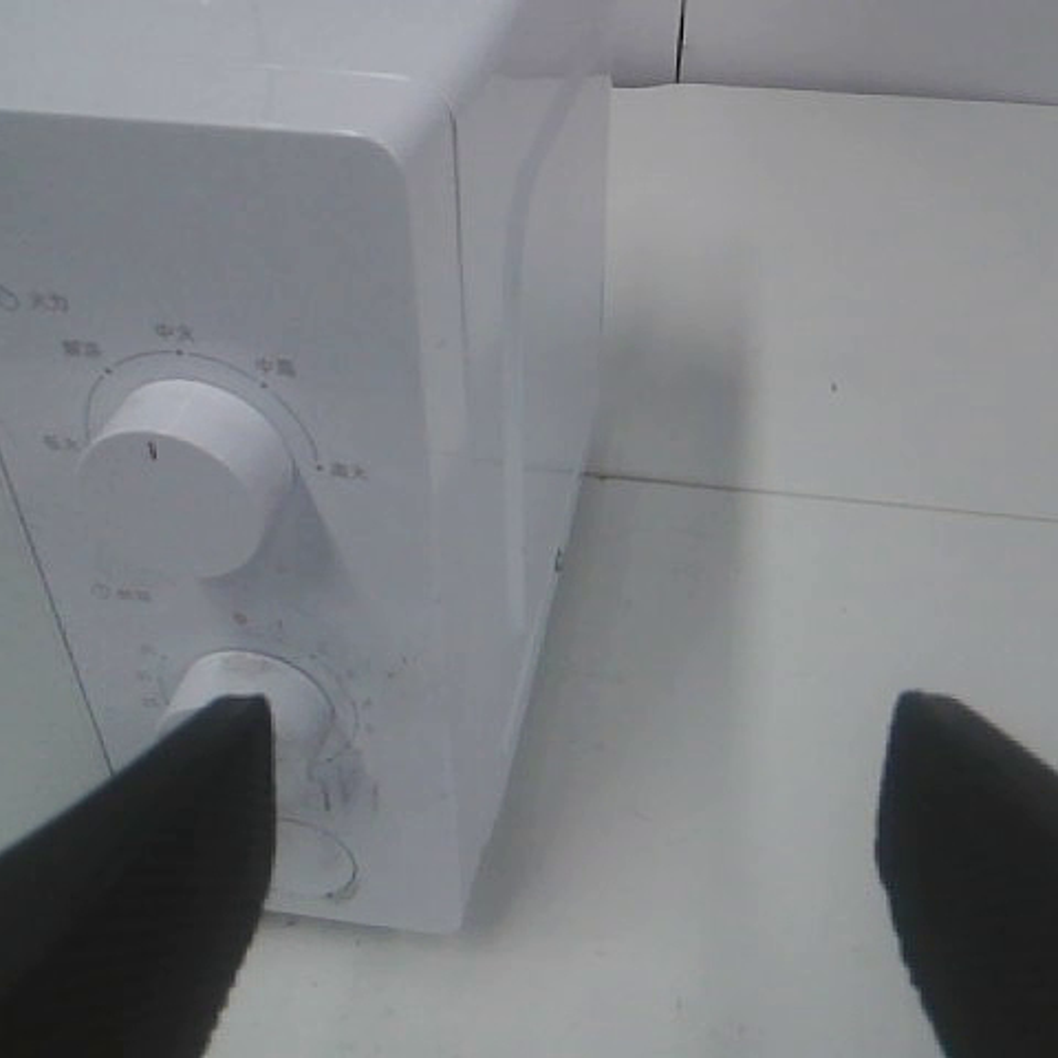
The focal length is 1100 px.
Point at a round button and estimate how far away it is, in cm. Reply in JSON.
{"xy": [188, 472], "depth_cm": 20.8}
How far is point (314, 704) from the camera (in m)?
0.260
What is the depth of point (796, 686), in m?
0.425
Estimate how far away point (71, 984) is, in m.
0.073
